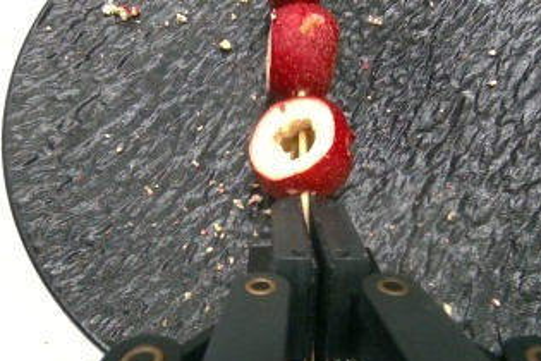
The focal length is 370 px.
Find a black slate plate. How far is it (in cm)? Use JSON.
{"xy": [485, 193], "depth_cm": 11.9}
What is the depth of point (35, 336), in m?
0.116
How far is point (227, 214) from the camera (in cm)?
11.8
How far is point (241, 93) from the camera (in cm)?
13.5
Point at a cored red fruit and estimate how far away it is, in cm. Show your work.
Location: (292, 172)
Edges: (249, 146), (349, 146)
Span in pixels = 349 - 249 = 100 px
Physical span ≈ 2.6 cm
Depth = focal length * physical span / span in pixels = 370 * 2.6 / 100 = 9.6 cm
